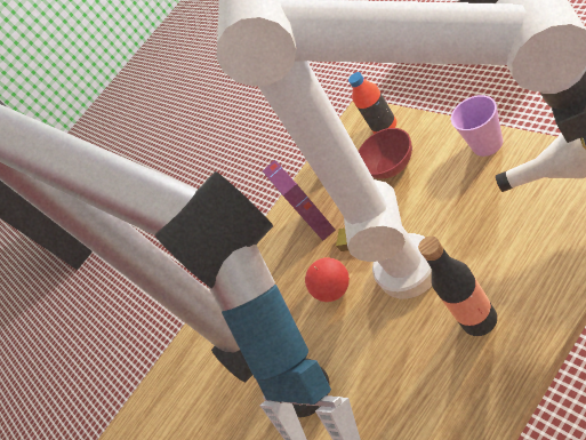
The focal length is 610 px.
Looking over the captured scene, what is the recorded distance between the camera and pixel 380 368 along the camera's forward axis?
3.415 feet

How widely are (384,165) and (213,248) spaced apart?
821mm

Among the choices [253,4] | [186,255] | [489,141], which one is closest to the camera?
[186,255]

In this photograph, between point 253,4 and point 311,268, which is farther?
point 311,268

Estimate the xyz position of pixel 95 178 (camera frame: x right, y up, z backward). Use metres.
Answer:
(-0.191, 0.040, -0.591)

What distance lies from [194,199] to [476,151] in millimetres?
771

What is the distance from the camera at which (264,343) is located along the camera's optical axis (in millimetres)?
557

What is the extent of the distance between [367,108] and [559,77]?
0.589m

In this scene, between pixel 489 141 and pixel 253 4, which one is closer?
pixel 253 4

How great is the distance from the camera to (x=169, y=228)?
1.810 ft

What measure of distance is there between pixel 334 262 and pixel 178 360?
0.418 m

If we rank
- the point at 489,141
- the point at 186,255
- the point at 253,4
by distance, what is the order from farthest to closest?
the point at 489,141 > the point at 253,4 > the point at 186,255

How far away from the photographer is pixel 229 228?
0.542m

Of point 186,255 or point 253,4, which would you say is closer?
point 186,255

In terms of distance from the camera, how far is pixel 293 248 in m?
1.311

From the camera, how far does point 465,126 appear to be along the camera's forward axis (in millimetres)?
1189

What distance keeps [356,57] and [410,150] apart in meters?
0.529

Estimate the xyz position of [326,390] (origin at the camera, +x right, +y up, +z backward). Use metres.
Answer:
(0.030, -0.156, -0.560)

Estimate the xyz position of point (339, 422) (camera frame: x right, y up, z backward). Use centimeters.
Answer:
(4.1, -17.9, -54.1)

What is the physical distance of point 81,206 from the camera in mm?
759

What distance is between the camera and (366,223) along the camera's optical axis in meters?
0.957

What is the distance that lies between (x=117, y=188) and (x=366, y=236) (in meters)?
0.478

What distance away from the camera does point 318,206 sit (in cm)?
134.4
